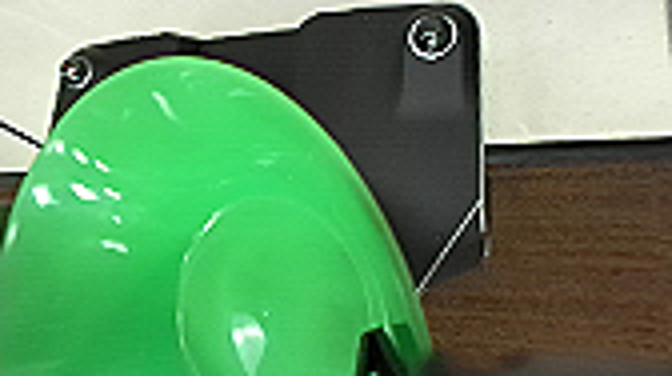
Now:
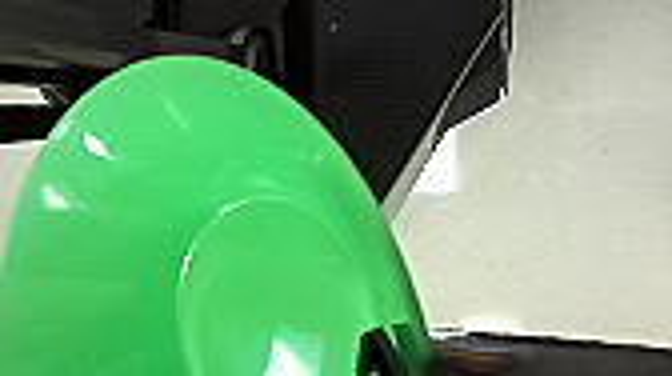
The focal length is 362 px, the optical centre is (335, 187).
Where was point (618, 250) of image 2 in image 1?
out of view
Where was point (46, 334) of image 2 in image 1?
out of view
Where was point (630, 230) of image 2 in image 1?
out of view
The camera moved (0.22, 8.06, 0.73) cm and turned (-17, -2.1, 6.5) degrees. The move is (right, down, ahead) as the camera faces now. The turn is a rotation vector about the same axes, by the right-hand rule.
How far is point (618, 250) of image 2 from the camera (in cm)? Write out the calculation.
Match in image 1: out of view, so can't triangulate
Estimated depth ≈ 64.2 cm
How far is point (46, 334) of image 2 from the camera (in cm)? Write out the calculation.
Match in image 1: out of view, so can't triangulate
Estimated depth ≈ 17.1 cm
